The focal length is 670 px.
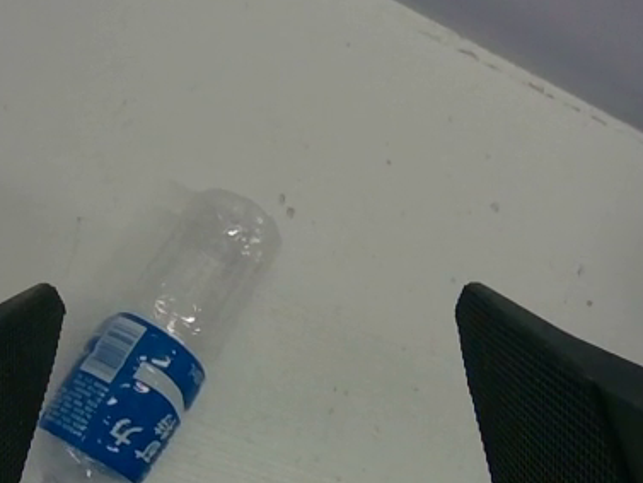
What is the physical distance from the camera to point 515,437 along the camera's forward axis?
0.375 feet

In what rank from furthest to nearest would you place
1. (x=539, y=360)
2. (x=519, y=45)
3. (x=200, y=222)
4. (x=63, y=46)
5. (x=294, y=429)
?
(x=519, y=45) > (x=63, y=46) > (x=294, y=429) > (x=200, y=222) > (x=539, y=360)

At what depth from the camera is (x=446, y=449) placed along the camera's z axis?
449 millimetres

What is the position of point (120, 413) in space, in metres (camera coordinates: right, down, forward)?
(-0.097, 0.083, 0.317)

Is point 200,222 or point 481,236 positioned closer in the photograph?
point 200,222

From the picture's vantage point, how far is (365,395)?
0.441m

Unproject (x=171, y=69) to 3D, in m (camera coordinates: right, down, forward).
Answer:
(-0.109, -0.125, 0.472)

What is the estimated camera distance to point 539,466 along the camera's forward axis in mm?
105

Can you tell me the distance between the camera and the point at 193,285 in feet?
1.161

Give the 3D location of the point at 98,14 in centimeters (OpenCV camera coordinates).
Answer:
(-16.1, -16.3, 46.5)

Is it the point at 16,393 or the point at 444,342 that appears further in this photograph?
the point at 444,342

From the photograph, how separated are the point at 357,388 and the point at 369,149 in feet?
0.604

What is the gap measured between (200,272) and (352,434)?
0.152 m

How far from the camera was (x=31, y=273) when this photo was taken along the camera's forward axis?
0.384 m

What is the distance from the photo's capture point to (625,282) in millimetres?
572

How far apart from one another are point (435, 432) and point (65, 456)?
24.2 centimetres

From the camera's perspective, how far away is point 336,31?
0.547m

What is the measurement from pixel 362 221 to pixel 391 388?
12.1cm

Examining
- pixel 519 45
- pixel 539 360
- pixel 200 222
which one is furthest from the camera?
pixel 519 45

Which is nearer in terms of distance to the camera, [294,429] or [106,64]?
[294,429]

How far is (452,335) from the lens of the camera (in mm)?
484

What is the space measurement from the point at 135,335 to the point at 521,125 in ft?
1.317

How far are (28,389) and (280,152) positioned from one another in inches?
14.35
